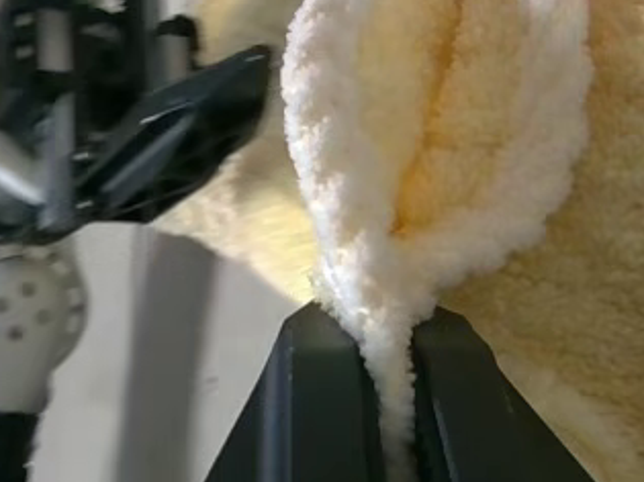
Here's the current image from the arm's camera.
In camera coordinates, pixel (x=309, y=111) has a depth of 8.8 centimeters.
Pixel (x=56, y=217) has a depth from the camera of 20.9 centimeters.
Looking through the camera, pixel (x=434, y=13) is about 9.8 centimeters away.
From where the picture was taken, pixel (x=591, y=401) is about 9.8 centimeters away.
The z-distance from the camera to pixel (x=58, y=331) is 30.3 centimeters.
